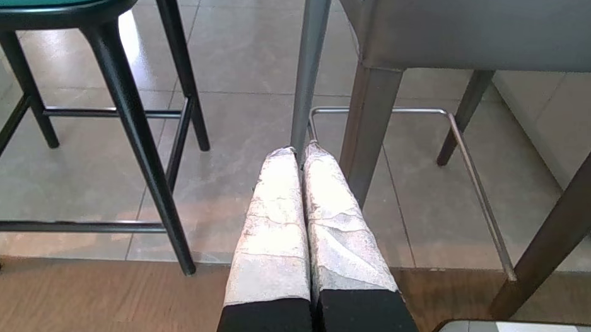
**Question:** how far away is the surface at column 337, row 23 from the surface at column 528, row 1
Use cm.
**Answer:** 137 cm.

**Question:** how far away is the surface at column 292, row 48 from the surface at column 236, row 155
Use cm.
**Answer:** 57 cm.

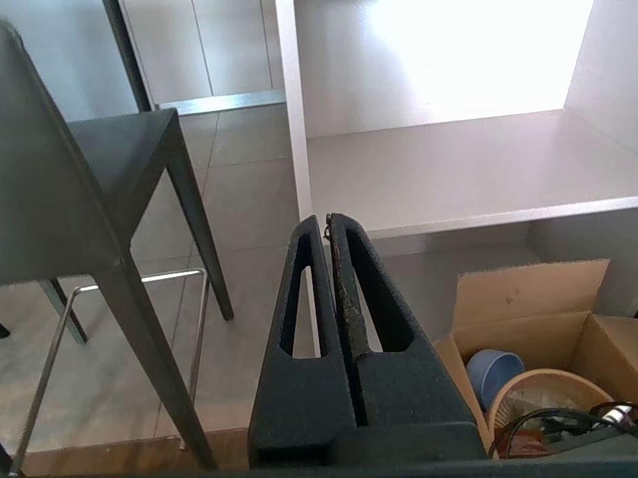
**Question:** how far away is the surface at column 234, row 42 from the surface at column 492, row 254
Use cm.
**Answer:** 164 cm.

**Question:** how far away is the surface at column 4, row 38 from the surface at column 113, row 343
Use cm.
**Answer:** 91 cm.

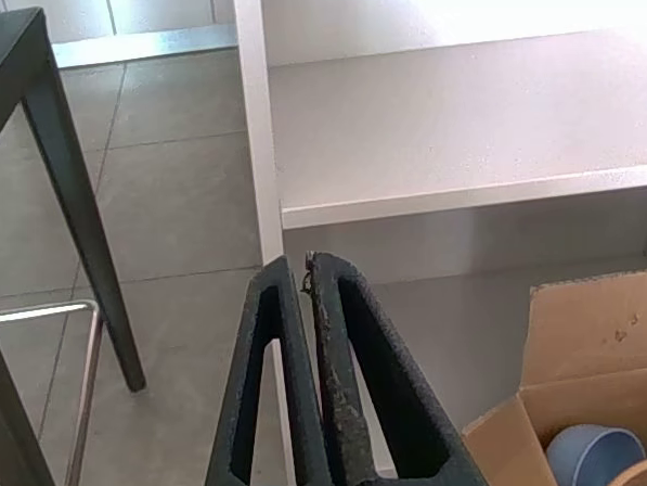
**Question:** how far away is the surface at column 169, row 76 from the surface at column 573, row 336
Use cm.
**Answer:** 166 cm.

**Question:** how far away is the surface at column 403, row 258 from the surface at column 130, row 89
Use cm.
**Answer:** 128 cm.

